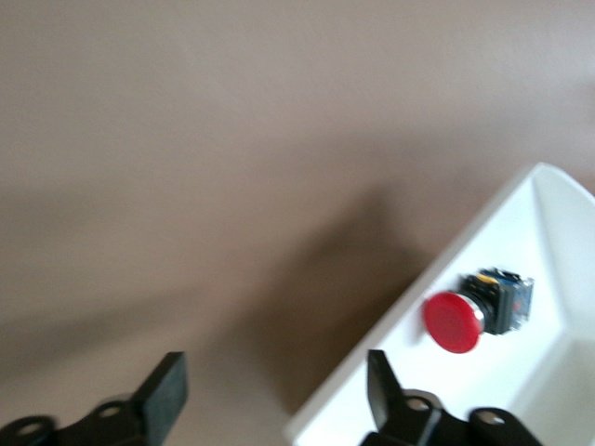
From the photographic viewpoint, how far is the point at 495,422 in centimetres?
9.7

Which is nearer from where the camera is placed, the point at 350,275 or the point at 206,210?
the point at 206,210

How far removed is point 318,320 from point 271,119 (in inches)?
8.42

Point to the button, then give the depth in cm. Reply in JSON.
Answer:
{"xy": [469, 313], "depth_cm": 25.7}

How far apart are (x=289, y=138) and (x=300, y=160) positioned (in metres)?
0.022

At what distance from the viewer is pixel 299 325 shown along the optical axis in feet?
1.238

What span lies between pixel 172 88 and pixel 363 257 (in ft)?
0.825

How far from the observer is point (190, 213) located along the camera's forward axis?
28.9 centimetres

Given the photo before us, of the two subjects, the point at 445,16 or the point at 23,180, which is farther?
the point at 445,16

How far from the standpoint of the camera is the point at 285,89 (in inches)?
11.92

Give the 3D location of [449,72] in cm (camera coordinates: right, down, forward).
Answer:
(16.3, -17.0, 39.1)

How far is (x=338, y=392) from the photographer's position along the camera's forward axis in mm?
212

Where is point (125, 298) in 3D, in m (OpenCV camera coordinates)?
(-0.137, 0.056, 0.280)

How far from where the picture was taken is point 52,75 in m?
0.223

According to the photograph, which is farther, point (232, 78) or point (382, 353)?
point (232, 78)

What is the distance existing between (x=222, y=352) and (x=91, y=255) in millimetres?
147

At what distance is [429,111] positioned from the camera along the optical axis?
39.1 cm

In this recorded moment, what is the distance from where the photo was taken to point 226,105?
282 mm
